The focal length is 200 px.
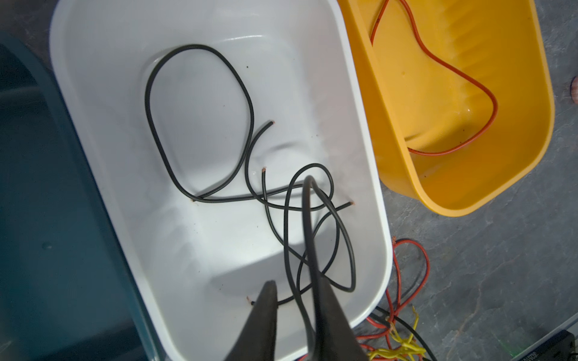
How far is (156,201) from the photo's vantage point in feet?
0.49

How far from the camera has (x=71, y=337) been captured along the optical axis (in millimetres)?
165

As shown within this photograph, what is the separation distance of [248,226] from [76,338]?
0.16 meters

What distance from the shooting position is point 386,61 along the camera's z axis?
8.30 inches

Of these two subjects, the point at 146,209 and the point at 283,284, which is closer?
the point at 146,209

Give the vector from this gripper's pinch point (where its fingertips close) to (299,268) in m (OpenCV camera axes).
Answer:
(0.007, 0.033, 0.107)

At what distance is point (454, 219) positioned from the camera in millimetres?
252

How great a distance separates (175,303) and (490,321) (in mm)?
394

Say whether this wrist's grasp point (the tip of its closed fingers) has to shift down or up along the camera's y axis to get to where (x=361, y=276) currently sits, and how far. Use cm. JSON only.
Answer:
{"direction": "down", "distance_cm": 2.6}

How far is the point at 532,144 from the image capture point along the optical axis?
19.1 centimetres

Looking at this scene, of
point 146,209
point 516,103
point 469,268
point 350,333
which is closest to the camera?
point 350,333

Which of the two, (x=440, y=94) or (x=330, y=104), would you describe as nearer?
(x=330, y=104)

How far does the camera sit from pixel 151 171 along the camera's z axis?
0.15 metres

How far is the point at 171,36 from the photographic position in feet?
0.50

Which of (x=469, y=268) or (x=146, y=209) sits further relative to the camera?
(x=469, y=268)

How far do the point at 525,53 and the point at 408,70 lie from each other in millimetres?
94

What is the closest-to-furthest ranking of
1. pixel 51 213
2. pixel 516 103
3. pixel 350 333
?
pixel 350 333
pixel 51 213
pixel 516 103

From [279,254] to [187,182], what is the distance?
0.348 ft

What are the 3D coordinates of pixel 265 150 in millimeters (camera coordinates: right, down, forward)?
(-26, -24, 189)

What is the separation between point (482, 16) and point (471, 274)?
27.8 centimetres

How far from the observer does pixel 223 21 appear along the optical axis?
0.514ft

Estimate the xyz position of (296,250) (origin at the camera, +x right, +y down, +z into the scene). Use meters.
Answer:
(0.003, 0.068, 0.203)

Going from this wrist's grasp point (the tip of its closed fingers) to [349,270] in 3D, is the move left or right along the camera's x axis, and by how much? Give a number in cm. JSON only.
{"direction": "right", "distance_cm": 5.2}

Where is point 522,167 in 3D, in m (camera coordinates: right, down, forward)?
(0.207, -0.008, 0.183)

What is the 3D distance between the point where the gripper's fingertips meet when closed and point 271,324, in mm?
25

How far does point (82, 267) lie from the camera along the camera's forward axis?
16.3 cm

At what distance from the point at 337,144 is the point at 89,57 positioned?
169 mm
